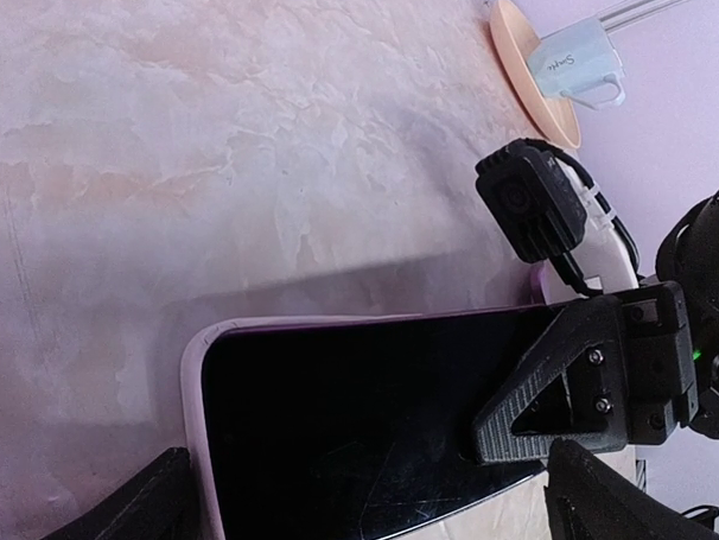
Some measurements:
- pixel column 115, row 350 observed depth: 9.4 cm
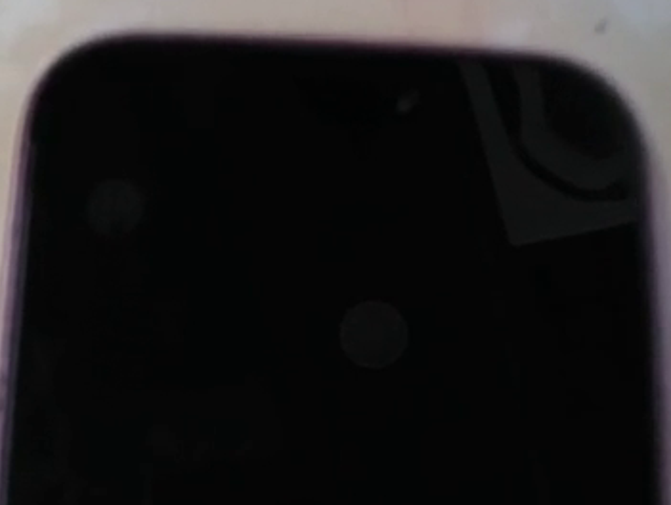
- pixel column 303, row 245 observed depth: 11.1 cm
